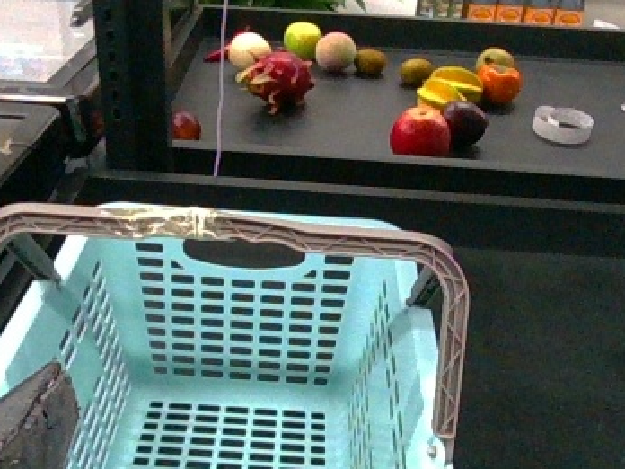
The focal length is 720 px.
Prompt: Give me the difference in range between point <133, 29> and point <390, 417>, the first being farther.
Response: 36.4 centimetres

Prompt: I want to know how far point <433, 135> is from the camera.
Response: 117.6 centimetres

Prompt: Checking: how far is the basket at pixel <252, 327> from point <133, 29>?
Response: 42.6 centimetres

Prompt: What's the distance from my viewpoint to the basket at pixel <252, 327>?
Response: 69.0 centimetres

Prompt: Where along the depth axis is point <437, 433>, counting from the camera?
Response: 41.6 centimetres

